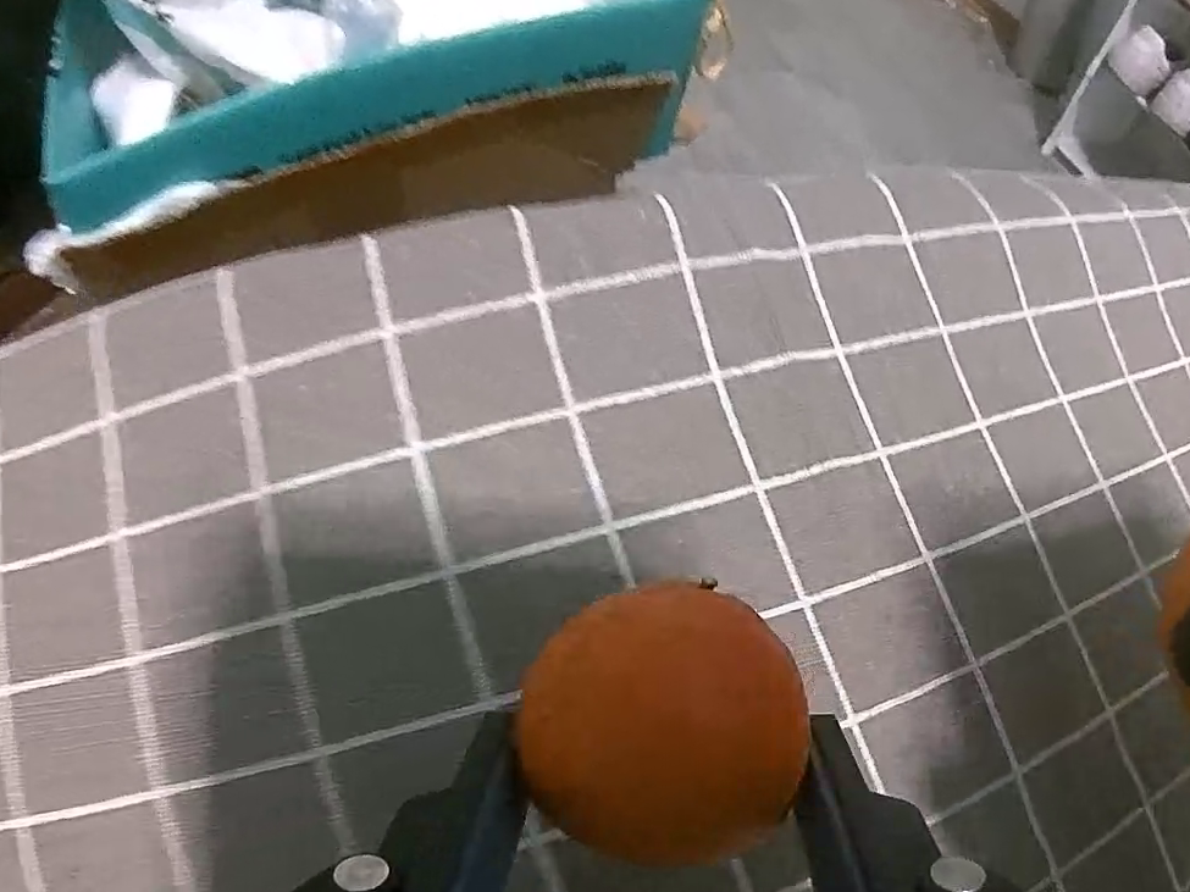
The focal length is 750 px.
As for the teal crate and the reddish-orange fruit at <662, 714>, the farther away is the teal crate.
In reality, the reddish-orange fruit at <662, 714> is 4.1 cm wide.
The straight-line distance between the reddish-orange fruit at <662, 714> and the teal crate at <282, 125> is 32.0 cm.
